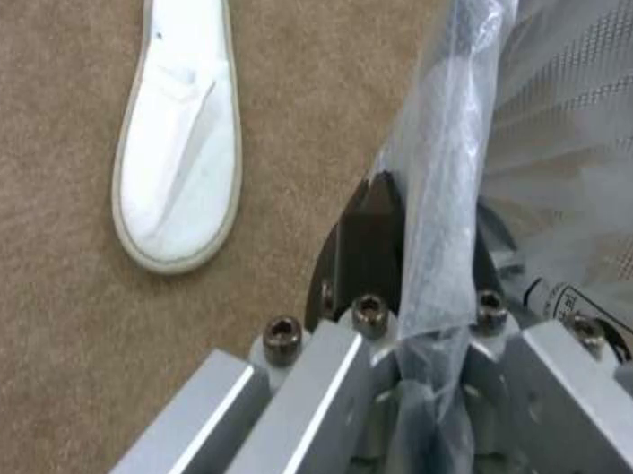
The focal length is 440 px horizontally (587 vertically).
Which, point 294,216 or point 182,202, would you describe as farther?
point 294,216

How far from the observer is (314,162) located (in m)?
0.461

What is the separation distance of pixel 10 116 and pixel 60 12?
9.6 centimetres

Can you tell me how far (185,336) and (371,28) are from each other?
0.342 m

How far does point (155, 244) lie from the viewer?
0.387 meters

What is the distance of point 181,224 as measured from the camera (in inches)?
15.60

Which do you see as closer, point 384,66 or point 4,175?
point 4,175

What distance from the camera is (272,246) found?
0.427 m

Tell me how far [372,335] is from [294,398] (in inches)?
1.13

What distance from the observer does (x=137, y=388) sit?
373mm

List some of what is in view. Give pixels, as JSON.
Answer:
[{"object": "translucent bag", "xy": [628, 87]}]

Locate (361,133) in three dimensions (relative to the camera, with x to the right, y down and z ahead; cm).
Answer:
(5.2, -8.7, 48.3)

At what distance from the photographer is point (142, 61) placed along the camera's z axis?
0.439 metres

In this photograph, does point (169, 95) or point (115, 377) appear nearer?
point (115, 377)

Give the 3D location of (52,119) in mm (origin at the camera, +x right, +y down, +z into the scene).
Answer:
(-239, -81, 414)

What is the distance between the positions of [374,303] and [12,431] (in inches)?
13.92

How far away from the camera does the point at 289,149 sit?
0.459 meters

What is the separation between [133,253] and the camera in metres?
0.382
